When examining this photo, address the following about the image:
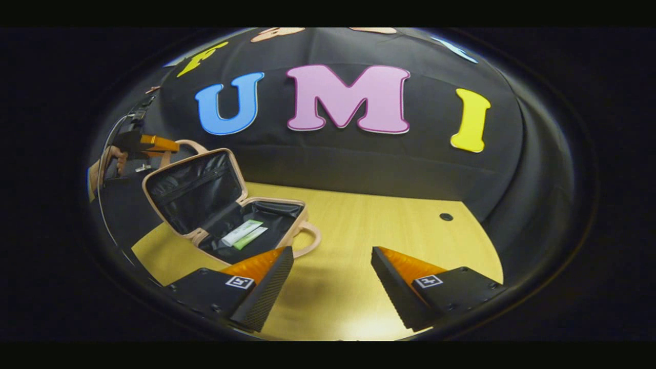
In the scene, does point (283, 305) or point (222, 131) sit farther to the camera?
point (222, 131)

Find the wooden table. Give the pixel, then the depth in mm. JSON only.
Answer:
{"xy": [389, 230], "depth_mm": 431}

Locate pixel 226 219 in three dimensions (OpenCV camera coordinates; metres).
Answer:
(-0.319, 0.081, 0.399)

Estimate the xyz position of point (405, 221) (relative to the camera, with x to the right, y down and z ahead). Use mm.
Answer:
(258, 92, 467)

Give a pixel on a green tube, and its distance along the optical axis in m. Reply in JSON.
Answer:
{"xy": [251, 238], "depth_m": 0.378}

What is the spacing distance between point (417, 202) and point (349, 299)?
0.49 meters

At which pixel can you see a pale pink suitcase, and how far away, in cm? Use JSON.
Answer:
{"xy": [293, 225], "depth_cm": 36.8}

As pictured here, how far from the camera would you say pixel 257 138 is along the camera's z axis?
0.49 m

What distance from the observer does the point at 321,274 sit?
0.999 ft

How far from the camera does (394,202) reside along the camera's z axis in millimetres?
567

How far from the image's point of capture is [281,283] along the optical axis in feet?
0.34

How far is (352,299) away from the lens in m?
0.24

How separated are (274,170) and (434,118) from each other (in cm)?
63.8

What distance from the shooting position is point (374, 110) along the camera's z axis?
14.19 inches

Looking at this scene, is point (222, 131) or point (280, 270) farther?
point (222, 131)

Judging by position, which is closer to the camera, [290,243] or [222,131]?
[290,243]

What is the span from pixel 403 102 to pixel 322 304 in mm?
604

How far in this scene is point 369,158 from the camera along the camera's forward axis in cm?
48.8

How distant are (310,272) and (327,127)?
45.3cm

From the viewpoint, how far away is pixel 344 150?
484 millimetres
